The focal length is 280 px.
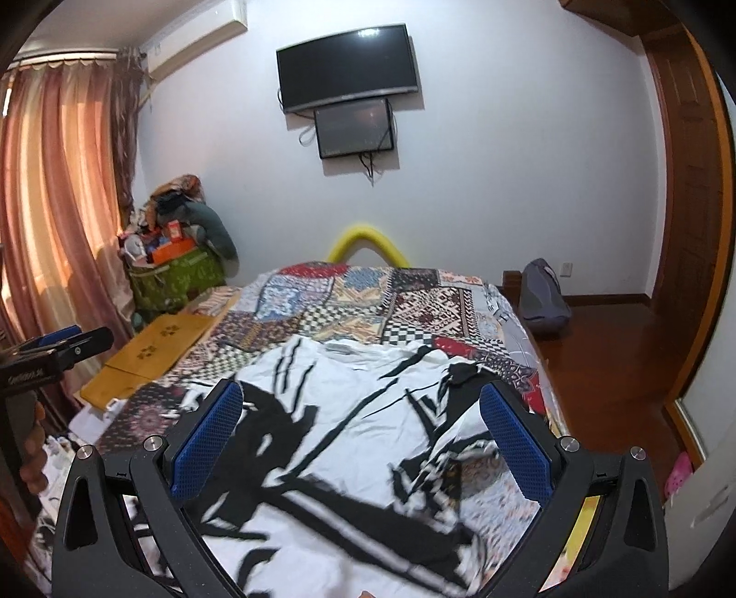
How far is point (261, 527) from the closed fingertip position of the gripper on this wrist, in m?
0.213

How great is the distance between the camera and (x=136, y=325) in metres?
1.458

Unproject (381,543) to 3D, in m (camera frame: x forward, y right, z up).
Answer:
(0.177, 0.019, -0.201)

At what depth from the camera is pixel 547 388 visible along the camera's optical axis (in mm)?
403

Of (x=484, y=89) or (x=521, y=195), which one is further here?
(x=521, y=195)

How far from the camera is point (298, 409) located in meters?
0.389

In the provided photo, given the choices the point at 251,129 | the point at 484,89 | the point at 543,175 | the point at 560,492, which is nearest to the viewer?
the point at 560,492

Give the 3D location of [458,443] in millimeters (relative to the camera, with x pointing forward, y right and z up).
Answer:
(266, 107, -148)

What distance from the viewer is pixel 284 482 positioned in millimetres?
233

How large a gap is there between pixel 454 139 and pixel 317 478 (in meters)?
1.557

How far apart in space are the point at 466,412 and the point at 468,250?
55.25 inches

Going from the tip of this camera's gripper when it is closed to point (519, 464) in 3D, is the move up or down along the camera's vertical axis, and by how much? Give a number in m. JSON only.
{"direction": "down", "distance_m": 0.019}

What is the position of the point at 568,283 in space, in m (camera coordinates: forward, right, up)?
(1.485, 1.365, 0.146)

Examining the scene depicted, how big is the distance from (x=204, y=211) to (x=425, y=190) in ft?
4.333

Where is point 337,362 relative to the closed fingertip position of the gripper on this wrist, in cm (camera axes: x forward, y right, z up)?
(33.1, -3.6, -5.7)

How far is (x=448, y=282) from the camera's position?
0.783 metres

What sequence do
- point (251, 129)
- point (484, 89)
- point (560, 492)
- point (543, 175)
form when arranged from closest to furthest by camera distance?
point (560, 492), point (484, 89), point (543, 175), point (251, 129)

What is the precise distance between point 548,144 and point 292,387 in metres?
1.718

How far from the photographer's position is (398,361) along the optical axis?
0.435m

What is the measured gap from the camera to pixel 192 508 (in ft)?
0.671

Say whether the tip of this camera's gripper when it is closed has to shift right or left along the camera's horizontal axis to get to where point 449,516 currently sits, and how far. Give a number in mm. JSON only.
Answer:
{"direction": "right", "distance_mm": 82}

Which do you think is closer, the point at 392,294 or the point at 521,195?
the point at 392,294

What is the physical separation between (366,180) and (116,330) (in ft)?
5.868

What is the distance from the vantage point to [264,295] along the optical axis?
850 millimetres

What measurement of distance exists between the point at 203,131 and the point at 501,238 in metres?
2.008

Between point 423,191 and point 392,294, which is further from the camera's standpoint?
point 423,191

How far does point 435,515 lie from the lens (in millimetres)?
202
